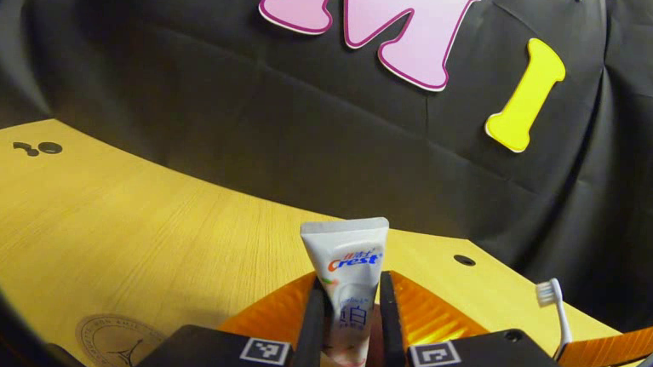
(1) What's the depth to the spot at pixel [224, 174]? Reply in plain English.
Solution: Seen from the camera, the spot at pixel [224, 174] lies at a depth of 18.6 inches.
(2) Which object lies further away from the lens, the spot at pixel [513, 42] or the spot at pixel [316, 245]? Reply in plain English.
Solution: Comparing the spot at pixel [316, 245] and the spot at pixel [513, 42], the more distant object is the spot at pixel [513, 42].
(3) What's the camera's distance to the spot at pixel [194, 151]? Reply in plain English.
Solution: The z-distance from the camera to the spot at pixel [194, 151] is 17.4 inches.
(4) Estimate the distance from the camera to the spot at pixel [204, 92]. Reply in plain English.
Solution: Along the camera's viewing axis, the spot at pixel [204, 92] is 15.1 inches out.
